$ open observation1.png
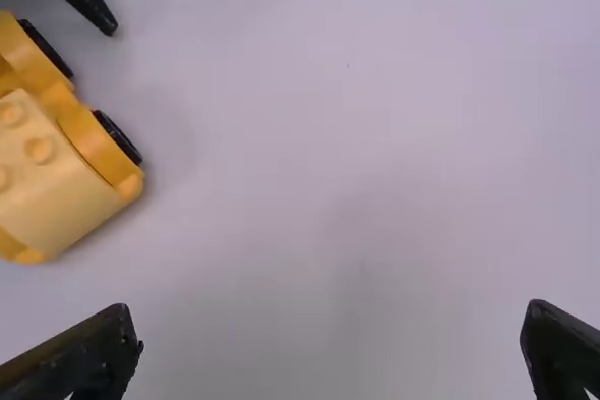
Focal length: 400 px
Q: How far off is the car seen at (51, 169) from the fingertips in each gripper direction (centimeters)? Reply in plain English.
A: The move that takes the tool tip to the car seen at (51, 169), in its own frame, is 9.3 cm to the left, 1.8 cm up and 5.0 cm forward.
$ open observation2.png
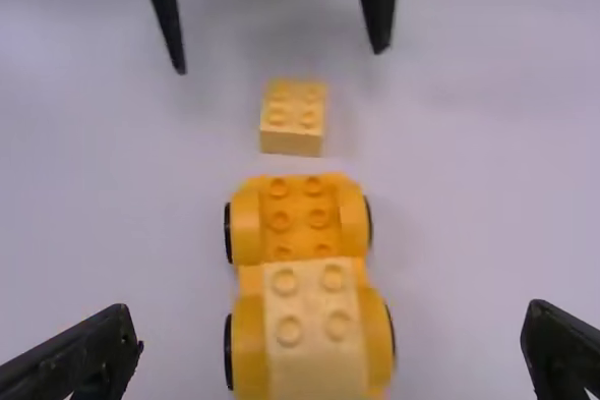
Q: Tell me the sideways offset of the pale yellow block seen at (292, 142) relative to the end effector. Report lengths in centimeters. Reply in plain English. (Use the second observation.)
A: For the fingers to line up with the pale yellow block seen at (292, 142), the hand should shift 1.9 cm to the left.
